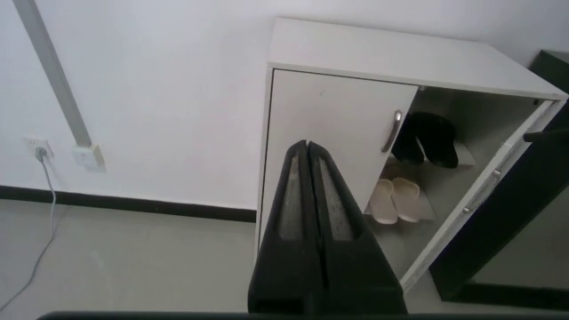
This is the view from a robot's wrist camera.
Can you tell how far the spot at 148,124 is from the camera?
833 mm
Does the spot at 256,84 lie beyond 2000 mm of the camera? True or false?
false
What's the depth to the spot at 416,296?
964 mm
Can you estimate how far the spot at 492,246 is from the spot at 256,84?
734 mm
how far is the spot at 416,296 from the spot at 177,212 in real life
877 mm
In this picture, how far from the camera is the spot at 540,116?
492 mm
